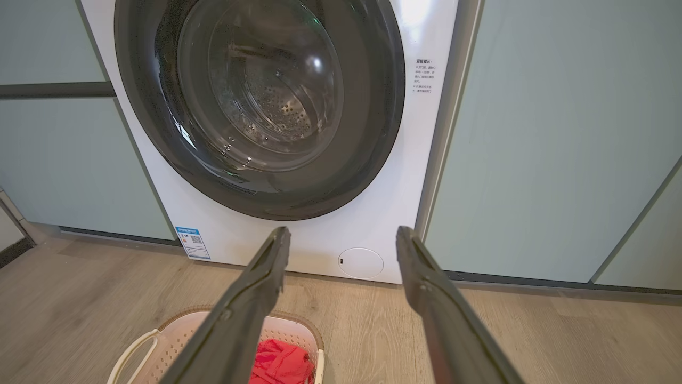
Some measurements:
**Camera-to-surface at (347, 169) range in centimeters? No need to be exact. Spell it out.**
Forty-eight centimetres

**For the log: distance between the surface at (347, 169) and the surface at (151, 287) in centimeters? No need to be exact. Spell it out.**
Sixty-five centimetres

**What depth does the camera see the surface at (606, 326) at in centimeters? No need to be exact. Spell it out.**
Sixty centimetres

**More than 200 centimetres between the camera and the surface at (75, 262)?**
No

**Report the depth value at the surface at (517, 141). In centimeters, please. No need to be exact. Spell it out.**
Forty-six centimetres

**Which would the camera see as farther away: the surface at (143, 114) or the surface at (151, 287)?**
The surface at (151, 287)

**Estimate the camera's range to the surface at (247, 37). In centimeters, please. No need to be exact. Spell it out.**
Forty-three centimetres

